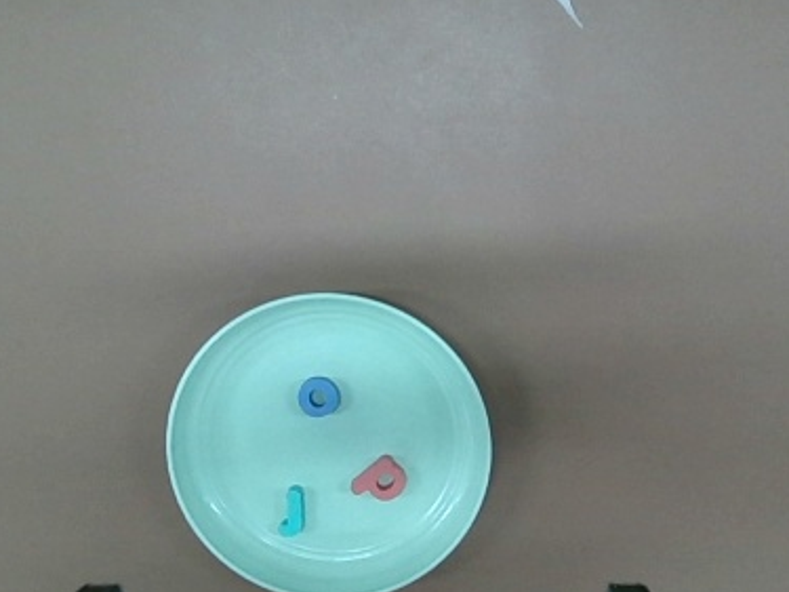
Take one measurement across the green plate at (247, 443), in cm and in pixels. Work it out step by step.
True size ~ 19.4 cm
Opposite edges: (169, 447), (489, 447)
Apparent size = 489 - 169 = 320 px
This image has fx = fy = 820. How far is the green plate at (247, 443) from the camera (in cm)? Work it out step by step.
Depth = focal length * true size / apparent size = 820 * 19.4 / 320 = 49.7 cm
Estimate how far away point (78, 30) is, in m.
0.480
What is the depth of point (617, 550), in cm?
53.0
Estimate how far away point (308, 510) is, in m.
0.518
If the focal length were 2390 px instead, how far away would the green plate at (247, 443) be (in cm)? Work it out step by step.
Depth = focal length * true size / apparent size = 2390 * 19.4 / 320 = 144.9 cm
